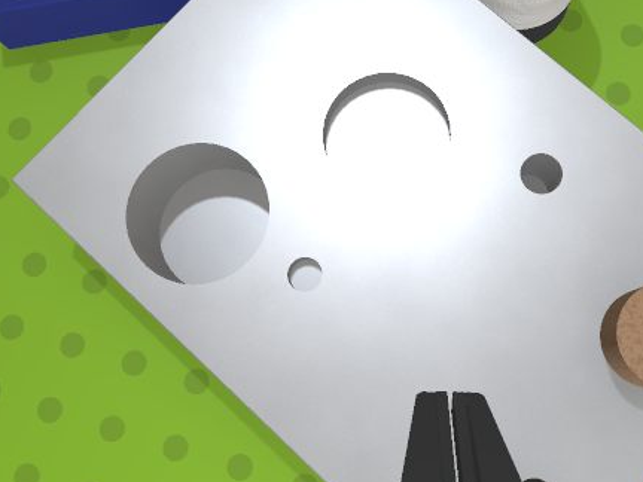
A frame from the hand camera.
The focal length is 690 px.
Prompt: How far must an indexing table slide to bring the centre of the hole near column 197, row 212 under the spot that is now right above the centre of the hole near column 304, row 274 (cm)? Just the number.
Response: 4.1

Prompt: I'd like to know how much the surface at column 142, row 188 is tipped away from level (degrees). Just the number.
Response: 90

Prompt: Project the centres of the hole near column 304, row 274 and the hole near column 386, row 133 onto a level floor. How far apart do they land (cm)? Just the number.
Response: 5.3

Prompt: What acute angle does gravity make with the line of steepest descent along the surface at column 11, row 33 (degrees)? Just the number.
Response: 0

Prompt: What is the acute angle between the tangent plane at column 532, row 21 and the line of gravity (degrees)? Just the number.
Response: 0

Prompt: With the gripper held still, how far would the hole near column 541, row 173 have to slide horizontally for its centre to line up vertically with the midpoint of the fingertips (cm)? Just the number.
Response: 7.6

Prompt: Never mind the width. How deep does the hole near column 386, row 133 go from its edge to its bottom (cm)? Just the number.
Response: 0.8

